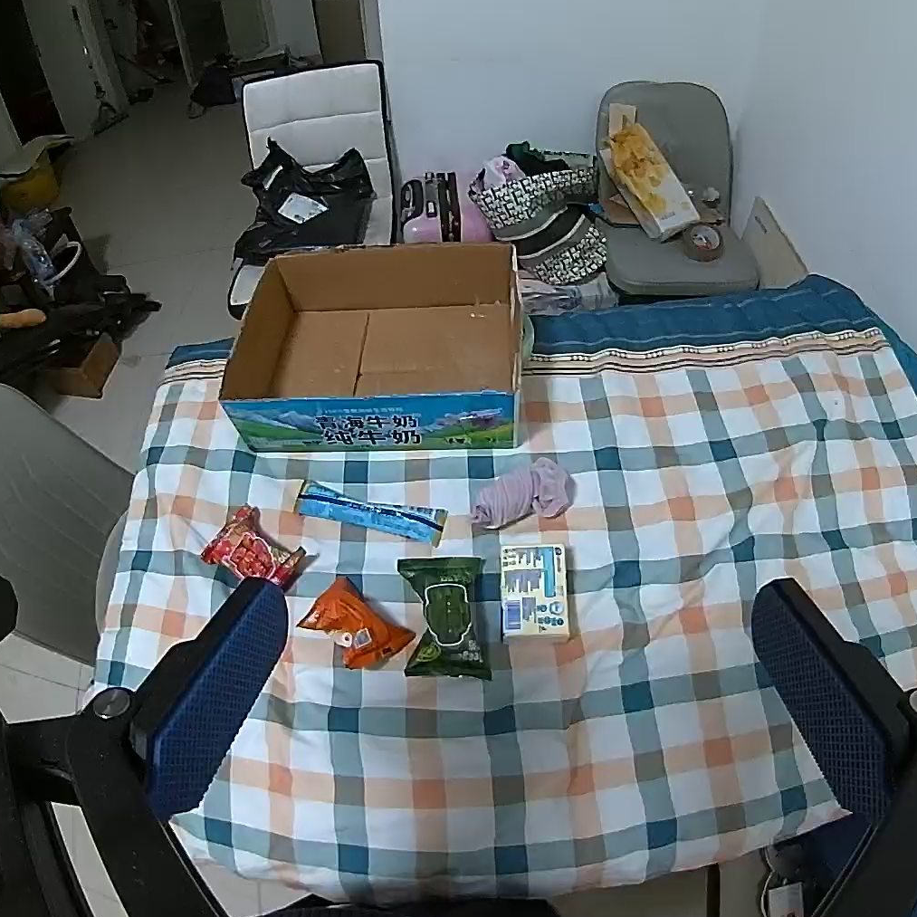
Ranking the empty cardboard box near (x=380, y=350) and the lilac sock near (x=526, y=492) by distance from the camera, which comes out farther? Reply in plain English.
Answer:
Measured from the camera, the farther of the empty cardboard box near (x=380, y=350) and the lilac sock near (x=526, y=492) is the empty cardboard box.
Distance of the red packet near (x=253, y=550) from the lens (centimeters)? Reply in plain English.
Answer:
The camera sees the red packet near (x=253, y=550) at a depth of 53 cm.
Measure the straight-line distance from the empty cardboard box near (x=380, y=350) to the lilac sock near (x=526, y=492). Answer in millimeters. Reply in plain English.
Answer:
In the real scene, the empty cardboard box near (x=380, y=350) and the lilac sock near (x=526, y=492) are separated by 294 mm, point to point.
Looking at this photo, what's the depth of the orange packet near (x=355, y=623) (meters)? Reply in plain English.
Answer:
From where the picture was taken, the orange packet near (x=355, y=623) is about 0.48 m away.
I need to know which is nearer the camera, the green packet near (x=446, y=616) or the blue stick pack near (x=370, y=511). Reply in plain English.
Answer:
Between the green packet near (x=446, y=616) and the blue stick pack near (x=370, y=511), the one closer to the camera is the green packet.
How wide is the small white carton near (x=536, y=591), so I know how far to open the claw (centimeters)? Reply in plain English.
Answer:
The width across the small white carton near (x=536, y=591) works out to 6 cm.
